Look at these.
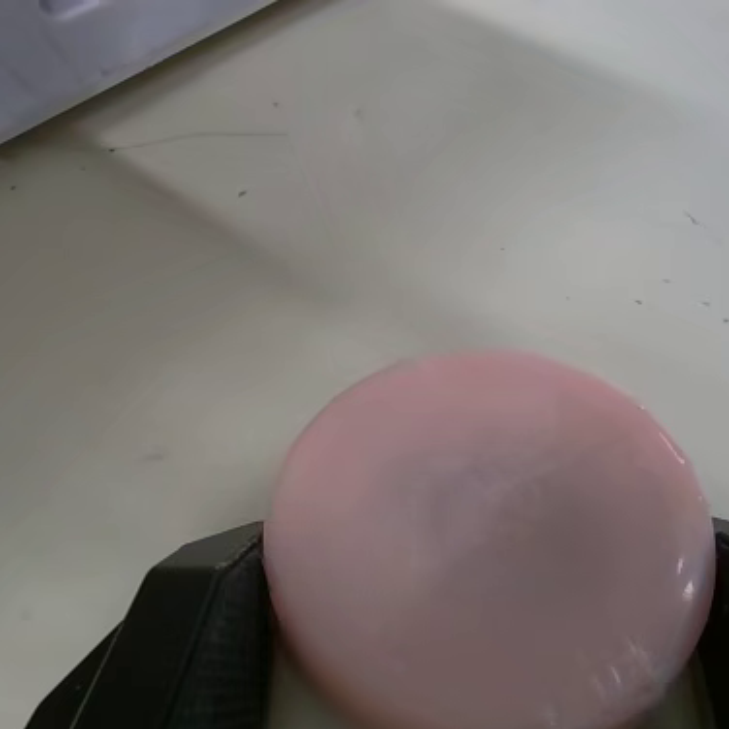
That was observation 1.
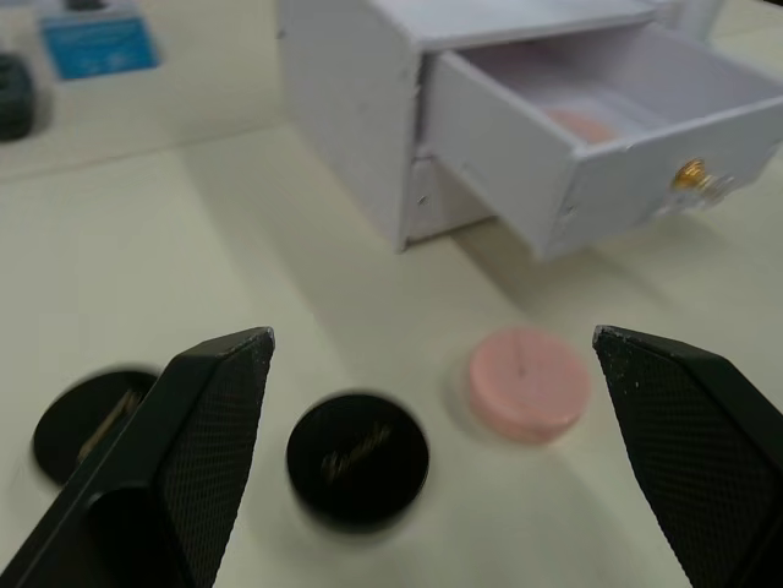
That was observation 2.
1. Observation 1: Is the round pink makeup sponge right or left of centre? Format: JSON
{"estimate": "right"}
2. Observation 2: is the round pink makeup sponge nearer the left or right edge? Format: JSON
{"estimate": "right"}
